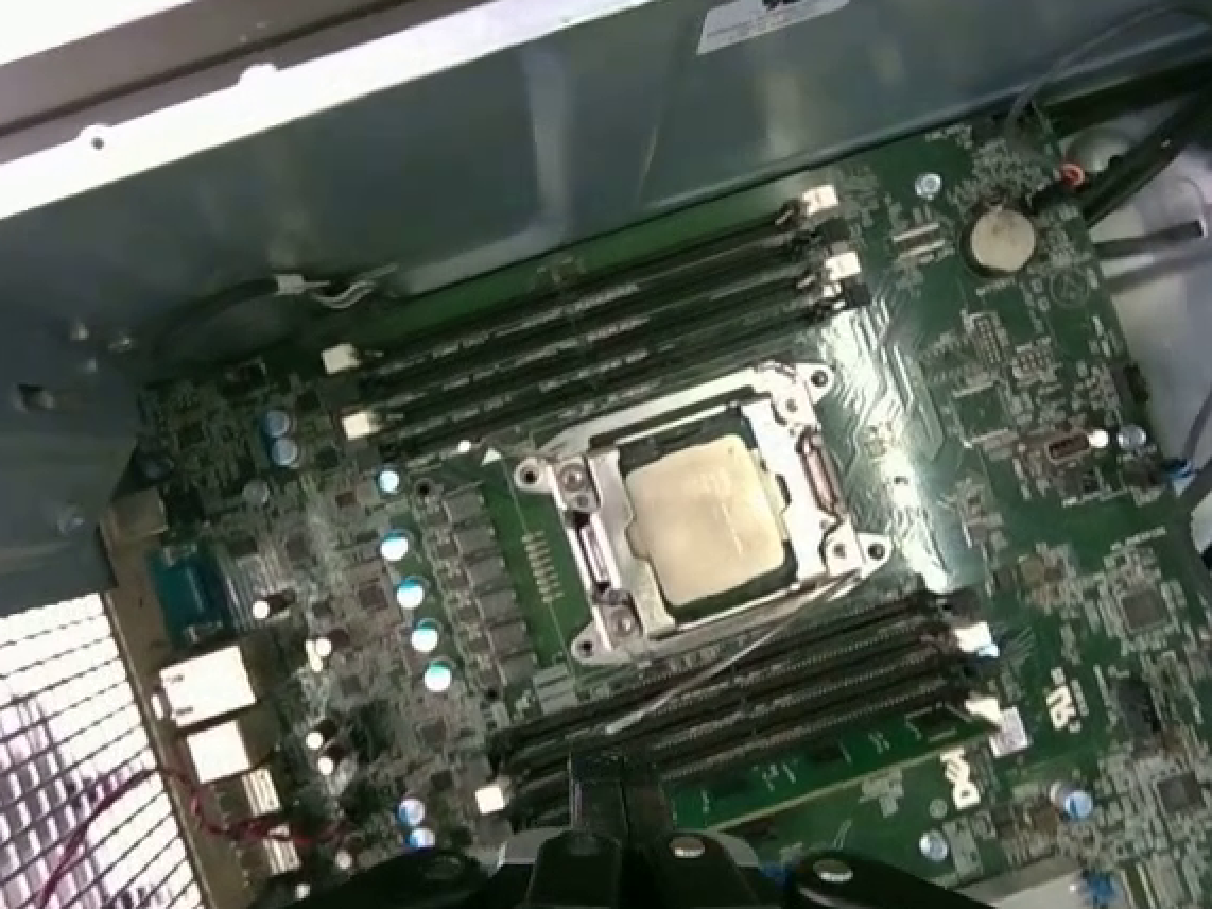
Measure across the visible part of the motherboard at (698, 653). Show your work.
True size ≈ 30.4 cm
Endpoints: (208, 795), (1179, 516)
Apparent size = sqrt((1179 - 208)^2 + (795 - 516)^2) = 1010 px
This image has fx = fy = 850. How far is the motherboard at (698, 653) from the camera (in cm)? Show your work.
Distance from the camera = focal length * true size / apparent size = 850 * 30.4 / 1010 = 25.6 cm
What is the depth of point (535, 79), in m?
0.146
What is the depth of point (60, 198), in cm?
11.1
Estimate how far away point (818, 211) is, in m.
0.244
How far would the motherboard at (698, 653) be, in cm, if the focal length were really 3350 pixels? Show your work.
Distance from the camera = focal length * true size / apparent size = 3350 * 30.4 / 1010 = 100.8 cm
